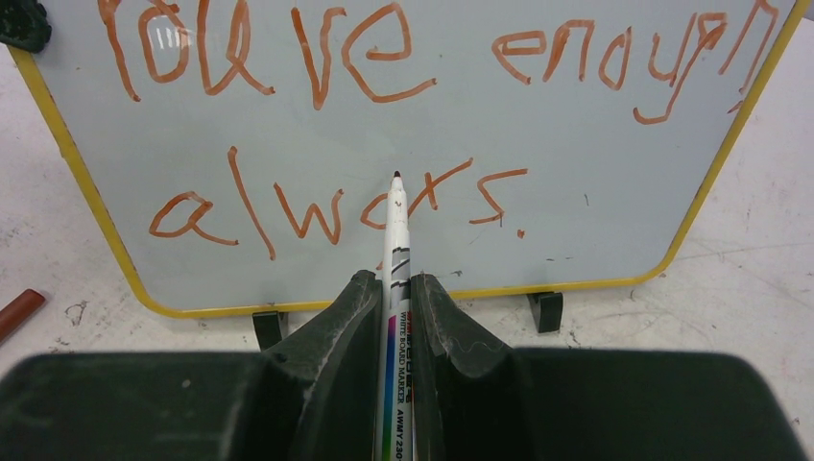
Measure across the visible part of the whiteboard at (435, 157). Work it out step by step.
Real size ≈ 29.8 cm
Opposite edges: (65, 157), (724, 157)
Apparent size = 724 - 65 = 659 px
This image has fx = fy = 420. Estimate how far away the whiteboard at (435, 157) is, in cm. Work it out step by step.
Depth = focal length * real size / apparent size = 420 * 29.8 / 659 = 19.0 cm
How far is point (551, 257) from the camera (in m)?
0.231
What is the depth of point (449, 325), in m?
0.092
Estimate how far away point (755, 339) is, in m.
0.263
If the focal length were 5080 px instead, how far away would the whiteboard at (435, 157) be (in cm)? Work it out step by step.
Depth = focal length * real size / apparent size = 5080 * 29.8 / 659 = 229.7 cm
